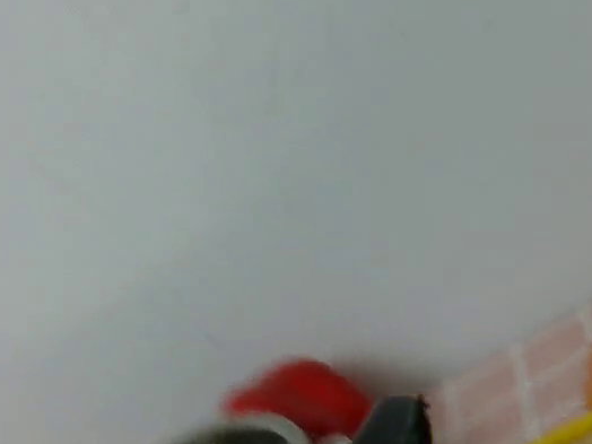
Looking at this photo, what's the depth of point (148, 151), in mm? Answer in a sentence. Along the camera's viewing axis, point (148, 151) is 606 mm out.
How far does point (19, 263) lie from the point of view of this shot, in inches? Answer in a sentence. The camera is separated from point (19, 263) by 25.7 in.
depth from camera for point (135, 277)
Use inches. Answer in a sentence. From the viewpoint of this photo, point (135, 277) is 25.3 in away.
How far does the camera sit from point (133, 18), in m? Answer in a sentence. Relative to the camera, point (133, 18) sits at a depth of 0.574 m.
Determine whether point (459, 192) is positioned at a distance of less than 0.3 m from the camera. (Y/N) N
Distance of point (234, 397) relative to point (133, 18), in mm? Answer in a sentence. Measured point to point, point (133, 18) and point (234, 397) are 245 mm apart.
